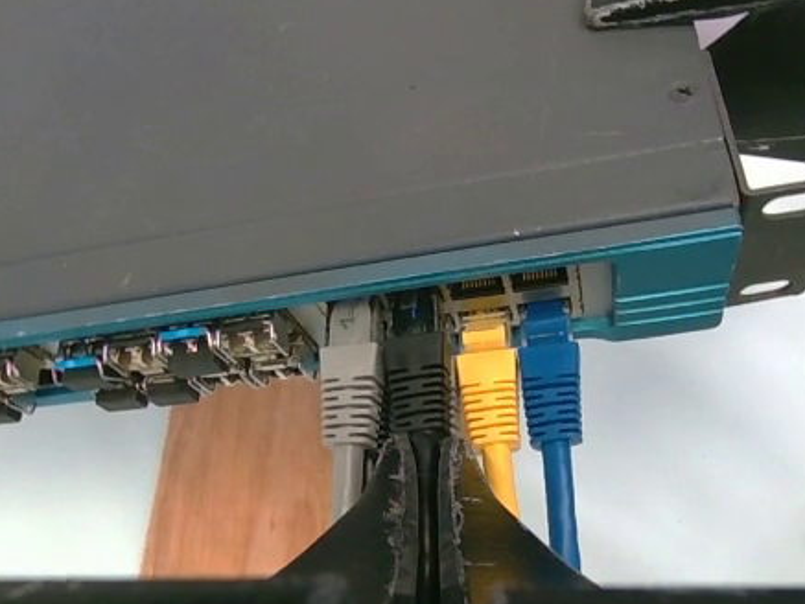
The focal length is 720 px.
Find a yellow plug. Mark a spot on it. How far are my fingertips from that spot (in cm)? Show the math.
Where the fingertips would meet: pixel (432, 452), depth ≈ 14.9 cm
Yellow plug: pixel (485, 365), depth ≈ 16.1 cm
Forward = object depth − fingertip depth = 16.1 − 14.9 = 1.2 cm
Right of the fingertips ≈ 1.2 cm
Down from the fingertips ≈ -1.8 cm
Straight-line distance = √(forward² + right² + down²) = √(1.2² + 1.2² + (-1.8)²) = 2.5 cm
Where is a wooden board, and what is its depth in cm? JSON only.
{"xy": [240, 507], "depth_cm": 46.9}
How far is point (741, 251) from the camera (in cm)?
15.2
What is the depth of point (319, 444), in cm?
47.5
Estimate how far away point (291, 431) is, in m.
0.483
